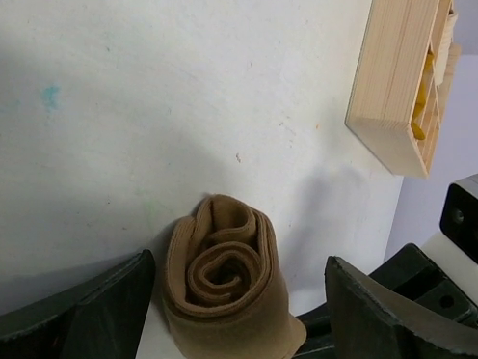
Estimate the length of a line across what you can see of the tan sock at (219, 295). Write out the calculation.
True size ≈ 4.7 cm
Opposite edges: (167, 312), (281, 275)
Size in pixels = √((281 − 167)² + (312 − 275)²) = 120 px
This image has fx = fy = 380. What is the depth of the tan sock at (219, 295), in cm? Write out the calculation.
Distance = focal length × true size / size in pixels = 380 × 4.7 / 120 = 14.9 cm
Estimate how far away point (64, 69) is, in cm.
10.4
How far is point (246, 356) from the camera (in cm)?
14.8
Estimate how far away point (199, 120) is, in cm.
16.0
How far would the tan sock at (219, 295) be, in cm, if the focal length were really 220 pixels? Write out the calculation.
Distance = focal length × true size / size in pixels = 220 × 4.7 / 120 = 8.6 cm
